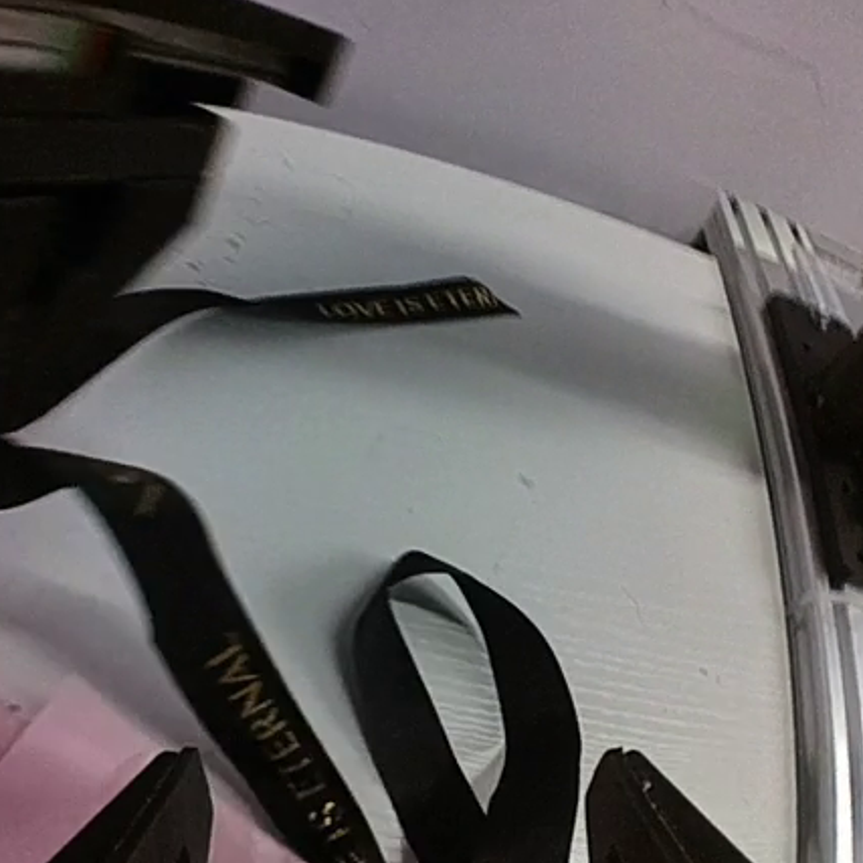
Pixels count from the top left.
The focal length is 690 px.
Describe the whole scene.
Black ribbon with gold lettering twists and loops across a white surface. A soft-looking pink material sits in the lower left corner, and a dark, blurry object is at the upper left. A shiny metallic structure with a black part runs along the right side.

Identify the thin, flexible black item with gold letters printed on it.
It is a black ribbon printed with gold lettering.

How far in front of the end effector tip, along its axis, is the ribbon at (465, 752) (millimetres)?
81

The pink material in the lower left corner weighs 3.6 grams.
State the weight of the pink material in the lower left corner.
The pink material weighs 3.6 grams.

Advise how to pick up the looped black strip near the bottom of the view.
Pinch the raised loop gently.

